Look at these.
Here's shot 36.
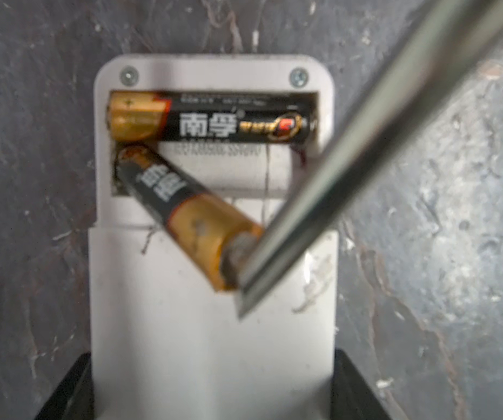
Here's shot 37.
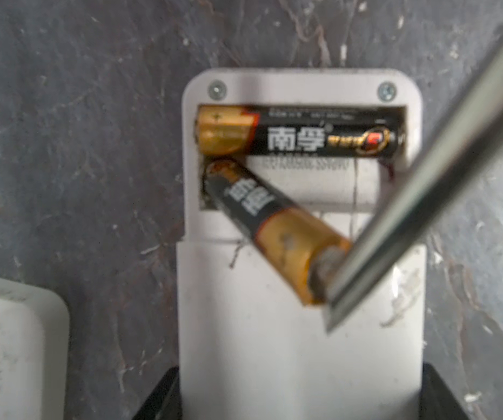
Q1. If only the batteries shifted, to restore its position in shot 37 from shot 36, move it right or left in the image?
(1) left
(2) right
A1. (2)

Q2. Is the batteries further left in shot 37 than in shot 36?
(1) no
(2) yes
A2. (1)

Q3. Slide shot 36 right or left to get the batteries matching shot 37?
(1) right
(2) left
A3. (1)

